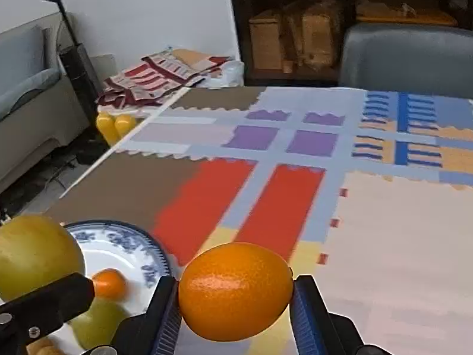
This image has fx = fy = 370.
How broad is the orange @ <235, 289>? Round it.
=> 3 centimetres
What is the depth value of the orange @ <235, 289>? Round it.
=> 10 centimetres
Quick one: depth of the plate @ <119, 246>? Round it.
=> 35 centimetres
